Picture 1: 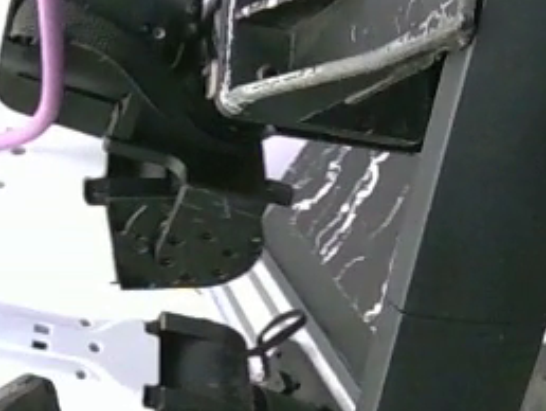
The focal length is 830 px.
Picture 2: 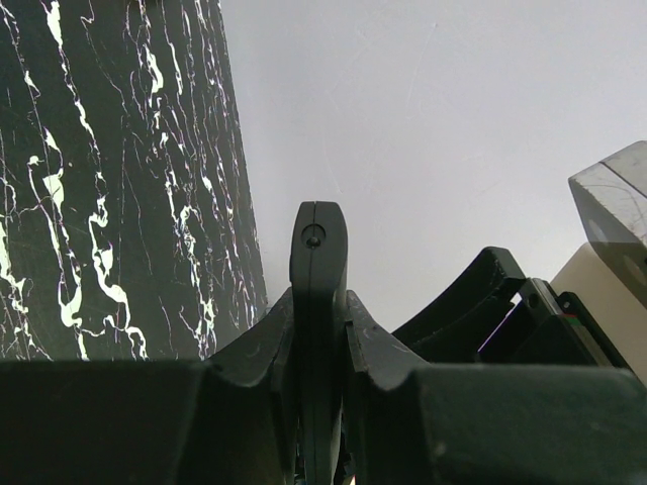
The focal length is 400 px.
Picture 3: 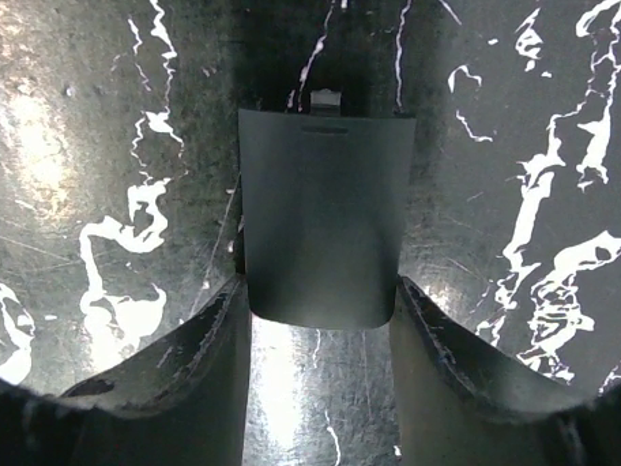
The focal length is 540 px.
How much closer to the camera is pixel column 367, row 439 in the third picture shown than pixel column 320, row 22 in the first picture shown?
11.4 centimeters.
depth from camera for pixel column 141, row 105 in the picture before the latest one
34.3 centimeters.
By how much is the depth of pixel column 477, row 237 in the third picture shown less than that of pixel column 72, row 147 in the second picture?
10.2 centimeters.
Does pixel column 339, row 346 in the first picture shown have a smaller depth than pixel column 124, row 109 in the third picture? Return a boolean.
False
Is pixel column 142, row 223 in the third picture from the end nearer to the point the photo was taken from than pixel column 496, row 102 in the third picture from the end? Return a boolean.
False
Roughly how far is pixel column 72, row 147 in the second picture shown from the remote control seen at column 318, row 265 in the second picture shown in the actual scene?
24.3 centimeters.
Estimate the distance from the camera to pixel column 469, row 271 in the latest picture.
16.1 centimeters.
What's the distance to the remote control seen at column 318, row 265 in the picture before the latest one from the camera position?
9.2 centimeters.
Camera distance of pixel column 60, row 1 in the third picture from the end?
27.2 centimeters.
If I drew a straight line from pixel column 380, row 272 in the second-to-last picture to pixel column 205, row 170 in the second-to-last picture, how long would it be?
39.7 centimeters.
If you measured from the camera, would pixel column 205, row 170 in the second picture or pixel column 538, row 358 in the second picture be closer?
Pixel column 538, row 358 in the second picture.
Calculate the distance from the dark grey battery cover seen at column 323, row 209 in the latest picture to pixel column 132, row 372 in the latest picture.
5.6 centimeters.
